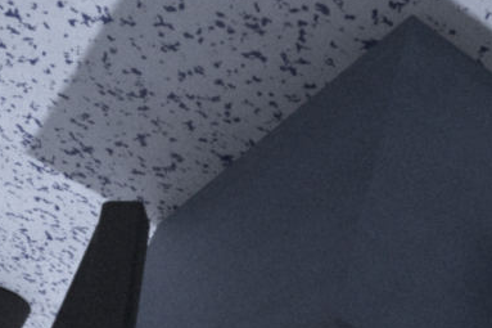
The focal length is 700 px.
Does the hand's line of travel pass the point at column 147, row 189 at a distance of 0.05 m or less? No
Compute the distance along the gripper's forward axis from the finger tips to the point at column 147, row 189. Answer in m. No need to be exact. The point at column 147, row 189 is 0.06 m ahead.
